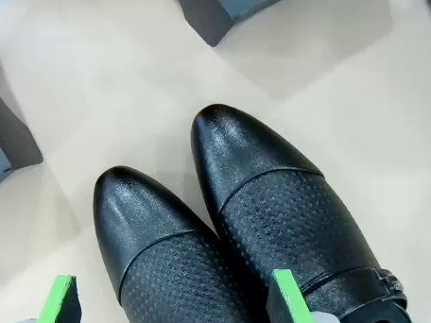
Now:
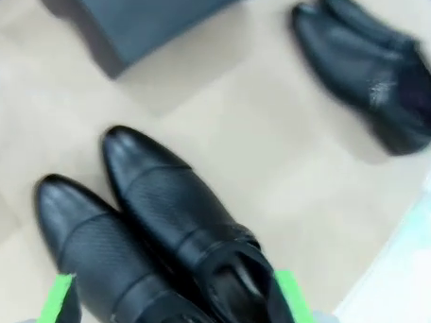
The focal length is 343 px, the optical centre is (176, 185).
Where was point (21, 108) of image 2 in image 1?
[92, 79]
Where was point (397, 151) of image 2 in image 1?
out of view
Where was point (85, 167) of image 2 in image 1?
[171, 162]
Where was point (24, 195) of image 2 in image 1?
[87, 191]
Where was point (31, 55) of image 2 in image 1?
[109, 14]
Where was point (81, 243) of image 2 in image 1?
[151, 271]
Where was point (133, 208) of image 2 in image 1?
[233, 229]
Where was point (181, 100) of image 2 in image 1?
[307, 80]
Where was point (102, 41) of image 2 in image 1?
out of view
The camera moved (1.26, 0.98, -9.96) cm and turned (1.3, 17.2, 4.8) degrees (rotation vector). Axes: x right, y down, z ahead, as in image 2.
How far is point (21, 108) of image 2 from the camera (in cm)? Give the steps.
In image 1: (92, 79)
Lens distortion: too large to triangulate
Depth ≈ 34.5 cm
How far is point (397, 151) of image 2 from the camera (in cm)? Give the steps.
In image 1: out of view, so can't triangulate
Depth ≈ 41.8 cm
